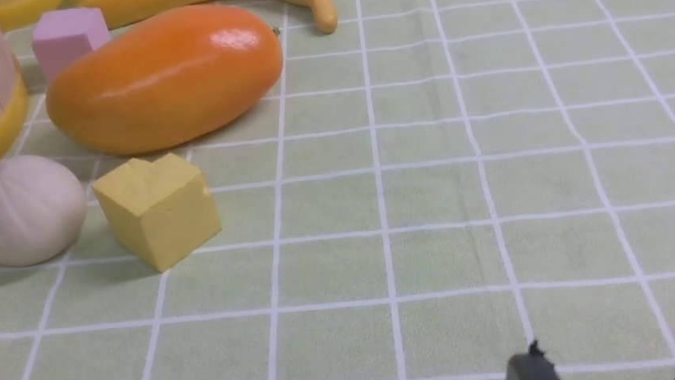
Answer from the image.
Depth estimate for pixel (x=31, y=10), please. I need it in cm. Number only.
50.6

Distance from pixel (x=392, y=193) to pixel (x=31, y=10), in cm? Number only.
32.0

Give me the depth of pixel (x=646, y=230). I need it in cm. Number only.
29.8

